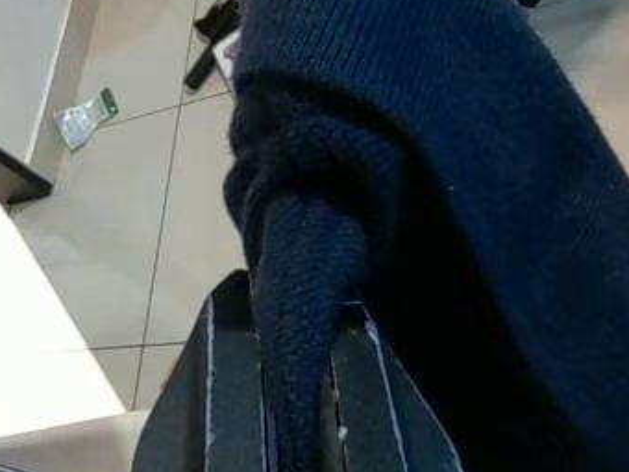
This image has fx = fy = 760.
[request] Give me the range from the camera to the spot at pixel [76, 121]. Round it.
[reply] 159cm
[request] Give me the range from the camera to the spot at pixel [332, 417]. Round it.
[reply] 8cm
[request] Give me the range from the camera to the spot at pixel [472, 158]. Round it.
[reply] 11cm
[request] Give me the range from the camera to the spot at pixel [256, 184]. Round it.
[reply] 9cm
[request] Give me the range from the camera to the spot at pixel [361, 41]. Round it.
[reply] 9cm
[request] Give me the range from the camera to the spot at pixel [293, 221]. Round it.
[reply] 9cm
